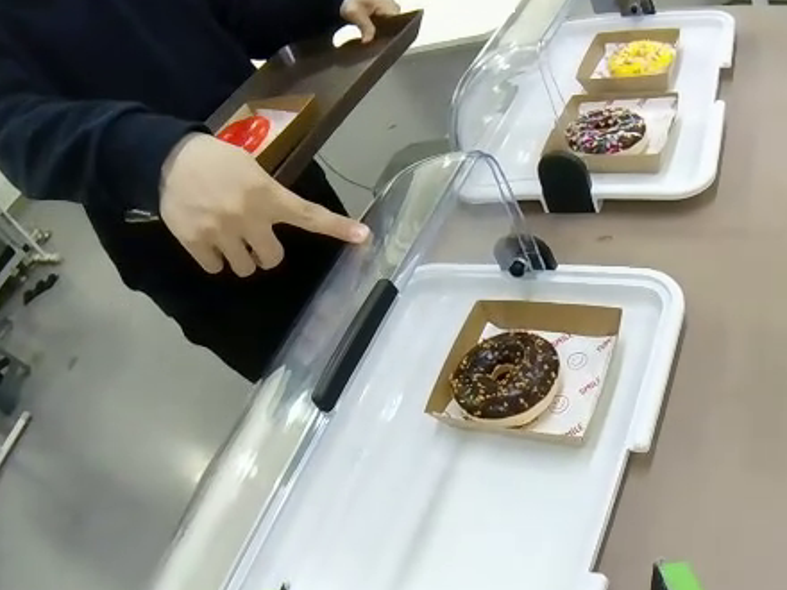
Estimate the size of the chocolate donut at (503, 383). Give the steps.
Real span ≈ 9.5 cm
Edge pixels: (449, 379), (558, 379)
Span in the image = 558 − 449 = 109 px
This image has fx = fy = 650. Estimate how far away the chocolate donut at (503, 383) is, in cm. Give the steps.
Depth = focal length × real span ÷ span in the image = 650 × 9.5 ÷ 109 = 56.7 cm
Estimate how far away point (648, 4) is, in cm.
84.2
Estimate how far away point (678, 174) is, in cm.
63.6
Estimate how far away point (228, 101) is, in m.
0.723
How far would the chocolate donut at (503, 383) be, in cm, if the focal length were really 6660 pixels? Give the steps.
Depth = focal length × real span ÷ span in the image = 6660 × 9.5 ÷ 109 = 580.5 cm
